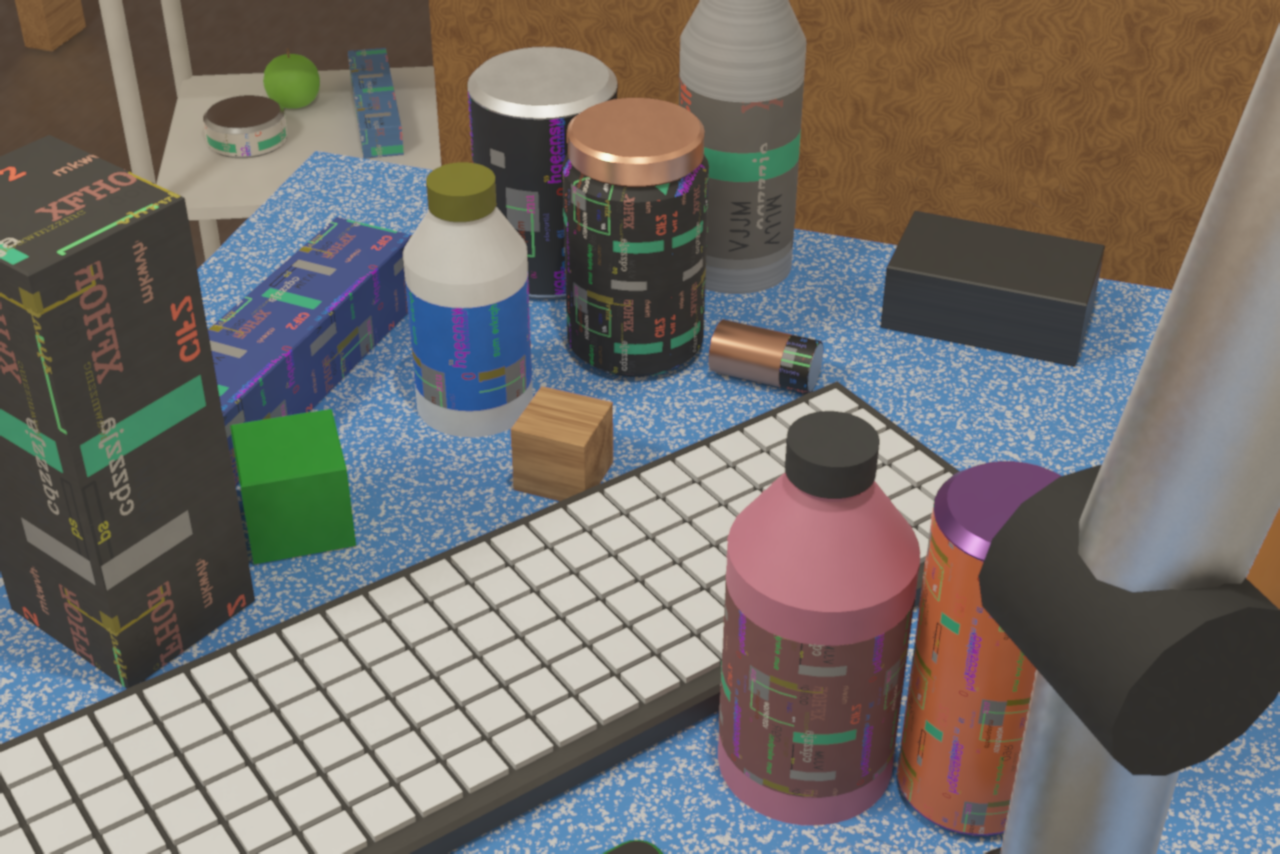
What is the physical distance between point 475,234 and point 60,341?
0.219 metres

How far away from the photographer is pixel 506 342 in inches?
30.79

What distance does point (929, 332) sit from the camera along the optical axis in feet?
2.855

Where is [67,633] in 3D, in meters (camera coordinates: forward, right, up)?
(0.686, -0.226, -0.081)

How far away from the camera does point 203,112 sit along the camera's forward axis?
1906mm

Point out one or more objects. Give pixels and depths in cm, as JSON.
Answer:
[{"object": "bottle", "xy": [468, 307], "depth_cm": 76.3}, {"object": "jar", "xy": [635, 236], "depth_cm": 79.0}]

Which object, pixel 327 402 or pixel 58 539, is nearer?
pixel 58 539

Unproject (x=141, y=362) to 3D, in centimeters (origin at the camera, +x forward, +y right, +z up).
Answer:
(61.5, -17.6, 2.3)

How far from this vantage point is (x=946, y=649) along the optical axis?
0.573 meters

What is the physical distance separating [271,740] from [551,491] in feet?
0.608

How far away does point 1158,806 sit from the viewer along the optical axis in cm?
48.5

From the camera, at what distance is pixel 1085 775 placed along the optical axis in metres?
0.476

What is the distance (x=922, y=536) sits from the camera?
0.725 meters

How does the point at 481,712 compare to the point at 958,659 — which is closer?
the point at 958,659

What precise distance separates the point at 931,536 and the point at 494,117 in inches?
14.61

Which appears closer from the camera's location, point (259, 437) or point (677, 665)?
point (677, 665)

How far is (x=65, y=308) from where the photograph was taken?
0.578 m

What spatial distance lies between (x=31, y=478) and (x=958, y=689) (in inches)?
13.39
